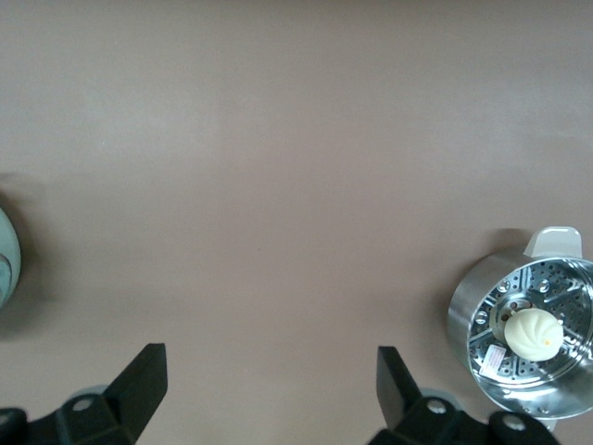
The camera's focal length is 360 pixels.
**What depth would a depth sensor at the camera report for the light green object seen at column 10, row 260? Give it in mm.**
531

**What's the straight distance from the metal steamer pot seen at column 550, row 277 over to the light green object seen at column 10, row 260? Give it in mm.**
827

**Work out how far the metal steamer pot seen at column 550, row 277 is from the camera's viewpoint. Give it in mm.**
558

